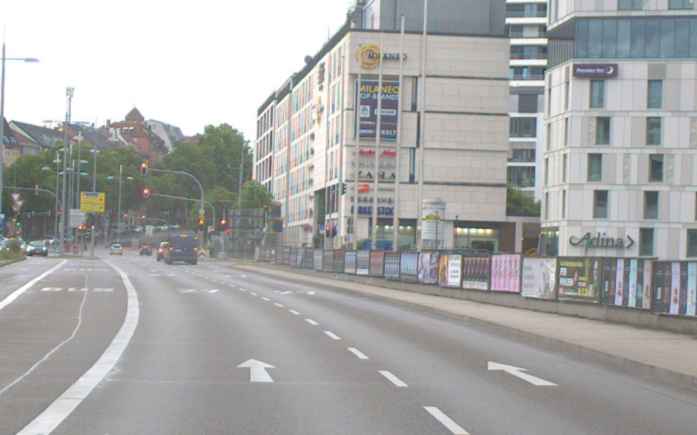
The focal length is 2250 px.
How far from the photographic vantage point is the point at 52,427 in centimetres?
1912

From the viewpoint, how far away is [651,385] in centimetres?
2696

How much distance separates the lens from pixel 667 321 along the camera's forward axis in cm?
3875

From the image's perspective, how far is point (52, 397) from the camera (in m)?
22.8

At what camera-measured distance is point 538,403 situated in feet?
75.0
